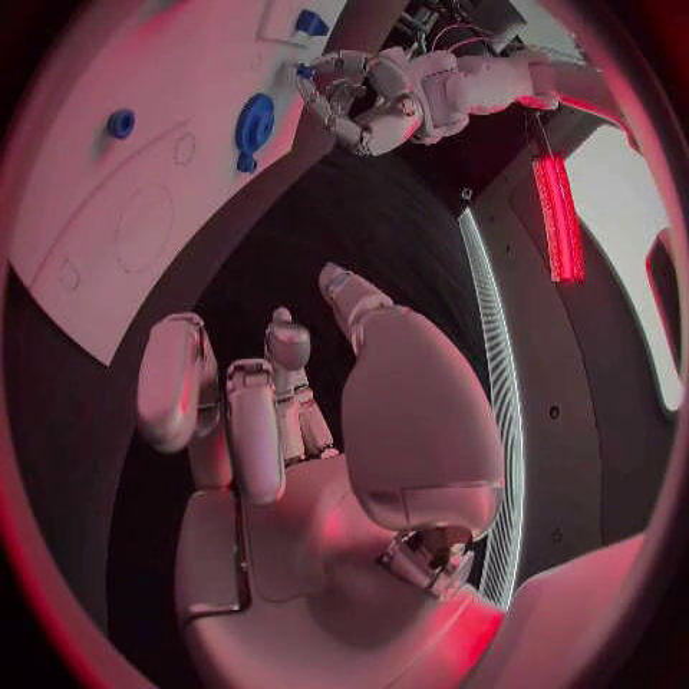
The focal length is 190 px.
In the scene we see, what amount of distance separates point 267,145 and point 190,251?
0.533ft

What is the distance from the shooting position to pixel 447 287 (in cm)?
140.2

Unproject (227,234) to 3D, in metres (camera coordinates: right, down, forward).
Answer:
(-0.184, -0.142, 0.263)

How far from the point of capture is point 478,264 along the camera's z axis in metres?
1.914

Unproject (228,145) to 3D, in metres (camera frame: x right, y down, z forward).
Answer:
(-0.119, -0.169, 0.143)

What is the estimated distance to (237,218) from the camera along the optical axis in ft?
0.887

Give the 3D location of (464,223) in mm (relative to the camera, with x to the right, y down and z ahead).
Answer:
(1763, -1377, 2223)

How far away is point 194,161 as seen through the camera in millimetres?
113

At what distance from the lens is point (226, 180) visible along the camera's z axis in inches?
6.89

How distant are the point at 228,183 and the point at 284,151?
15.2 centimetres

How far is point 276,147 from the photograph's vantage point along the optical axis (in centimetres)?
23.9

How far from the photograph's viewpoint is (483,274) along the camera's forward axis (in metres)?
1.837

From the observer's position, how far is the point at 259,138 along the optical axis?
0.164 metres

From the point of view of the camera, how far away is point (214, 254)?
0.251 m
